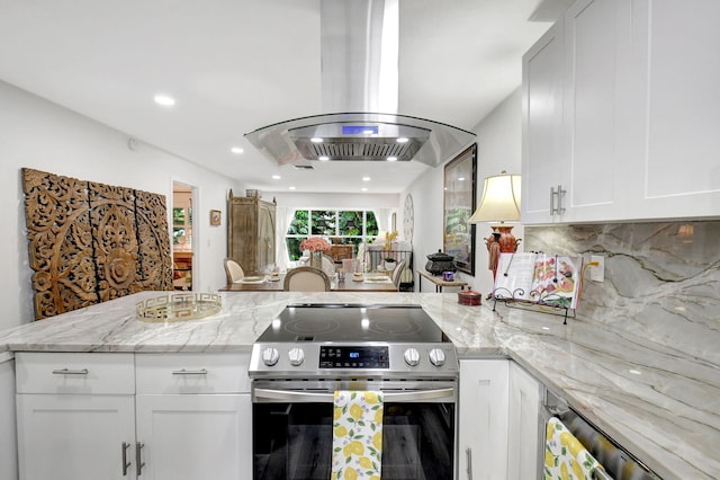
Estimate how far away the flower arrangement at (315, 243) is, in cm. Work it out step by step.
Opposite edges: (300, 245), (330, 245)
Real size ≈ 34.7 cm
Size in the image = 330 − 300 = 30 px
Focal length ≈ 320 px
Distance = focal length × real size / size in the image = 320 × 34.7 / 30 = 370.1 cm
